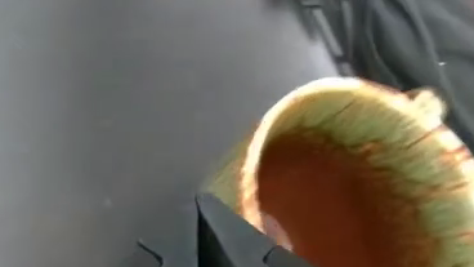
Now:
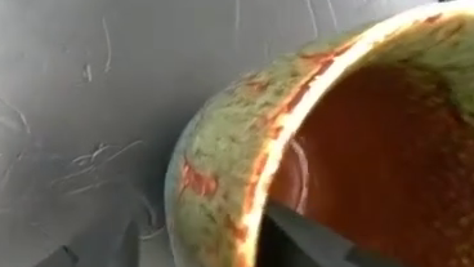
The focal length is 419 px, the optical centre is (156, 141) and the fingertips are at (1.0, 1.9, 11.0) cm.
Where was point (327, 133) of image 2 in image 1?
[285, 196]
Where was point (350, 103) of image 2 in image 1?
[287, 170]
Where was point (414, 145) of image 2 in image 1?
[334, 180]
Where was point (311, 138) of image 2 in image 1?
[275, 204]
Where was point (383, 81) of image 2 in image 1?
[294, 147]
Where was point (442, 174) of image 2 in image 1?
[360, 192]
